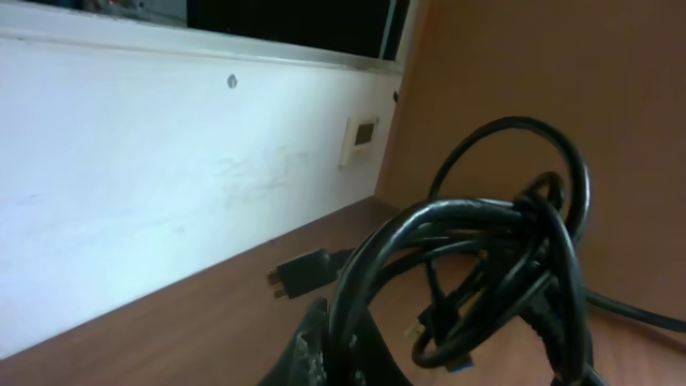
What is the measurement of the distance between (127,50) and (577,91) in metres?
0.821

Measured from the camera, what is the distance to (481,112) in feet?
2.831

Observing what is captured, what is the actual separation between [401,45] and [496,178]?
17.26 inches

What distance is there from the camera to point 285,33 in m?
0.746

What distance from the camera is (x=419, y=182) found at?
3.325ft

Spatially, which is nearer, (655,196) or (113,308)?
(113,308)

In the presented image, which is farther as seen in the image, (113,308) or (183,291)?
(183,291)

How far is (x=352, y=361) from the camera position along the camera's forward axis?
0.214 ft

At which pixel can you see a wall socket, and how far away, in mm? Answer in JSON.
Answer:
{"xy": [362, 142], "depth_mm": 901}

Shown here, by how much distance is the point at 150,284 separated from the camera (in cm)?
54.6

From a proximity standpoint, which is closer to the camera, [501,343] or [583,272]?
[501,343]

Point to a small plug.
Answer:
(306, 272)

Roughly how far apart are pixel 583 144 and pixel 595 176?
75 mm

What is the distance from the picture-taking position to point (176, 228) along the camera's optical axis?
54.6 centimetres

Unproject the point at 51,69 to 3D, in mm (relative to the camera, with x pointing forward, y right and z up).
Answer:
(348, -295, 126)

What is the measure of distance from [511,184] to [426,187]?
0.752 ft

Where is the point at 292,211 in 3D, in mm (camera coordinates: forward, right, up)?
(783, -116, -40)

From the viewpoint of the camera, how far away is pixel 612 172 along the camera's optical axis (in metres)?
0.732

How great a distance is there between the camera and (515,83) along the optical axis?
803 mm
